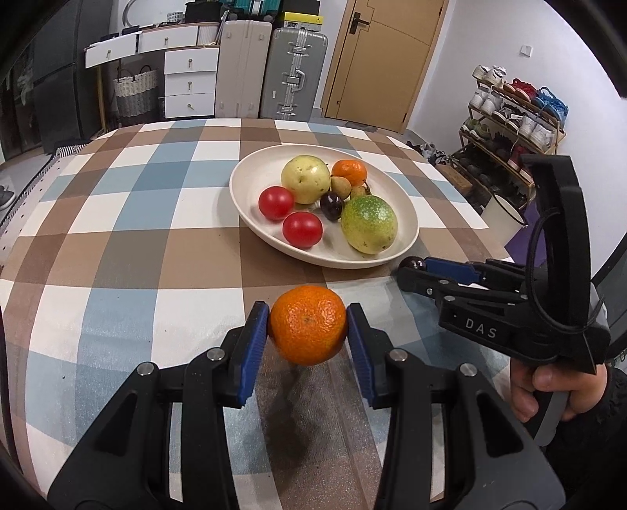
Would you say the orange located at (308, 317) is closer to the viewer than the white plate located at (258, 172), or farther from the viewer?
closer
Considering only width, is the orange located at (308, 317) too wide to pass between fingers opened to 6.2cm? True or false?
False.
In screen terms, is the orange located at (308, 317) up or down from the white plate located at (258, 172)?
down
